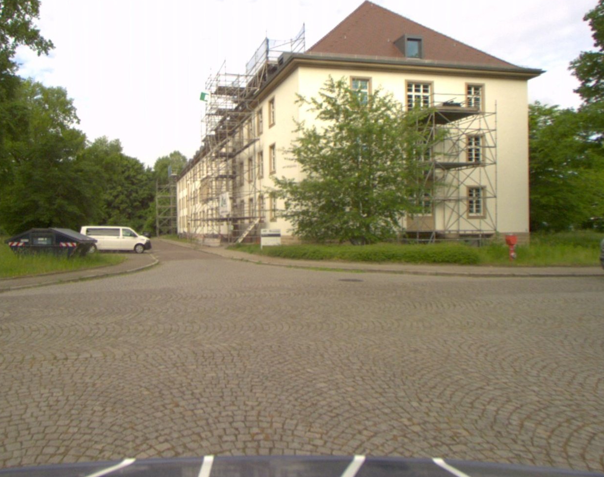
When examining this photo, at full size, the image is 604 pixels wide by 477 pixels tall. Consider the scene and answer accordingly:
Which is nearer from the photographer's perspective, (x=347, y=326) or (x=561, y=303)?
(x=347, y=326)

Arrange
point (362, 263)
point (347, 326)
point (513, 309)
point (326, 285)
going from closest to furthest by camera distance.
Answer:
point (347, 326)
point (513, 309)
point (326, 285)
point (362, 263)

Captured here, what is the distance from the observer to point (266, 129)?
34831 mm

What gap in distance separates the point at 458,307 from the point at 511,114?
27796 mm

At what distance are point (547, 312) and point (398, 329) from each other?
12.0 ft

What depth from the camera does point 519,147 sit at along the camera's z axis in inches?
1353

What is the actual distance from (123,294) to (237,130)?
31499 mm

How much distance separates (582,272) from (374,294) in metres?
10.3

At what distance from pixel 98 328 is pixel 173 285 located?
5850 millimetres

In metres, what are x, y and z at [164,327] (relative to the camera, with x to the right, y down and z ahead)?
(-2.38, 1.51, 7.28)

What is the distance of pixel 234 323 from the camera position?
784 cm

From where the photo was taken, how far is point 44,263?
51.5 ft

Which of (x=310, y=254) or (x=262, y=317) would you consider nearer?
(x=262, y=317)

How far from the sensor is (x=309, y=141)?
2422 cm

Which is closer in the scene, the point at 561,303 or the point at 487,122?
the point at 561,303

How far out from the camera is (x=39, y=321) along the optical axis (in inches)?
289

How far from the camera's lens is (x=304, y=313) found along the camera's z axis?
29.7ft

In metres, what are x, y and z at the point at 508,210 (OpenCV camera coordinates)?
(13.42, -1.96, 34.12)

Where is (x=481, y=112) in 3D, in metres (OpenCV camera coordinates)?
(10.00, -7.46, 28.97)

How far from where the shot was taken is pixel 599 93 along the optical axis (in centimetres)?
3034

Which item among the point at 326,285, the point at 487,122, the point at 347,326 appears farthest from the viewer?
the point at 487,122

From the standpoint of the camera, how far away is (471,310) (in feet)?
32.8

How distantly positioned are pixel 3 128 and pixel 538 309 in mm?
32227
